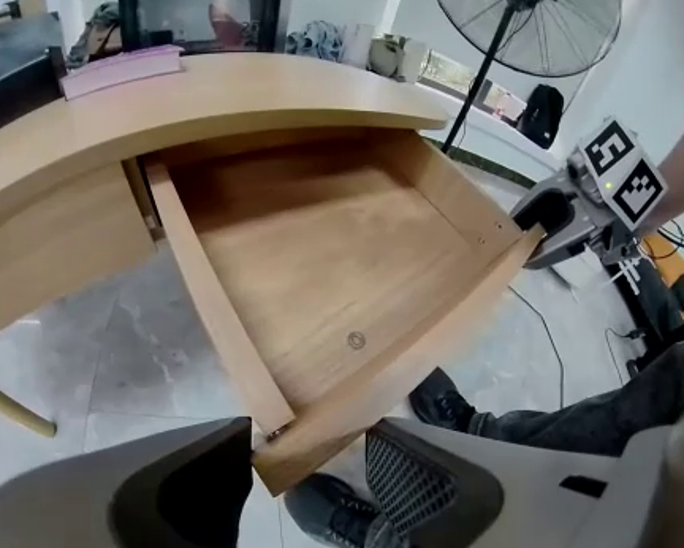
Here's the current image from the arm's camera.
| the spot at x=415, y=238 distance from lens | 0.299 m |
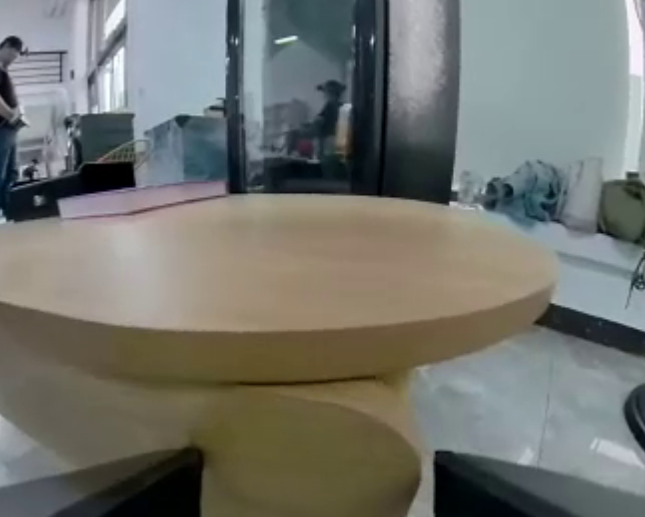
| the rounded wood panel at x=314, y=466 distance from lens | 0.075 m |
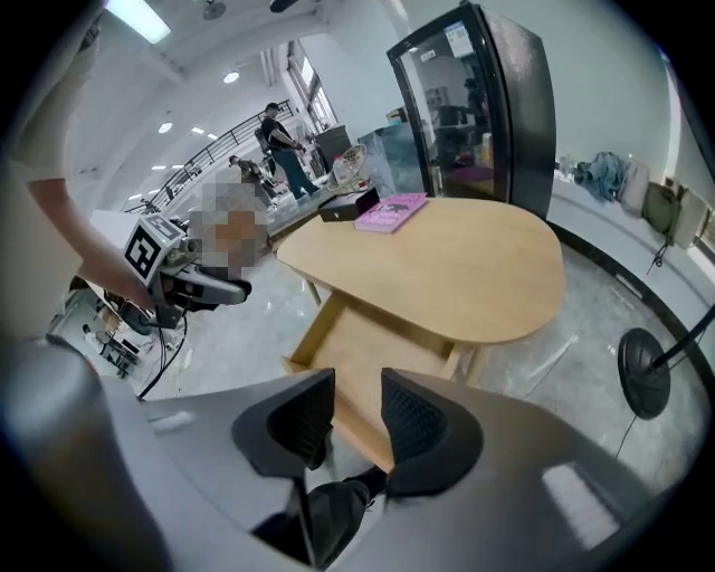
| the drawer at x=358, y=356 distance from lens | 0.397 m |
